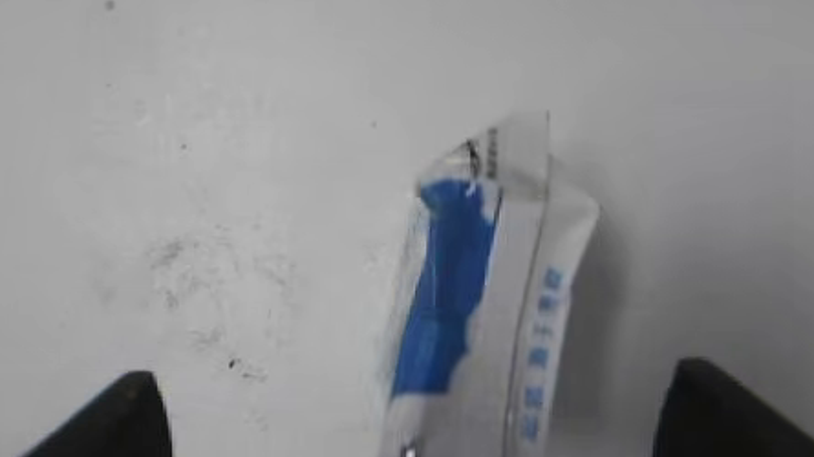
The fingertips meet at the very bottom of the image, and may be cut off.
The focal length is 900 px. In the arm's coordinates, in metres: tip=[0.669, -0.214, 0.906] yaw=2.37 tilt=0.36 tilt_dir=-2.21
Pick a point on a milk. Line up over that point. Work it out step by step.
Milk: at (476, 329)
Spot straight below the gripper: (423, 372)
Error right in the image ~ 0.011 m
Error up in the image ~ 0.008 m
Image right, in the arm's axes = (cos(yaw), sin(yaw)) = (cos(2.37), sin(2.37)) = (-0.717, 0.697)
Image up, in the arm's axes = (-sin(yaw), cos(yaw)) = (-0.697, -0.717)
Move = error right * image right + error up * image up = 0.011 * (-0.717, 0.697) + 0.008 * (-0.697, -0.717) = (-0.013, 0.002) m
Target = tip + move = (0.669, -0.214) + (-0.013, 0.002) = (0.656, -0.212) m
Length of the move = sqrt((-0.013)**2 + 0.002**2) = 0.013 m
Already lined up (within 0.02 m)? 0.013 < 0.02, so yes
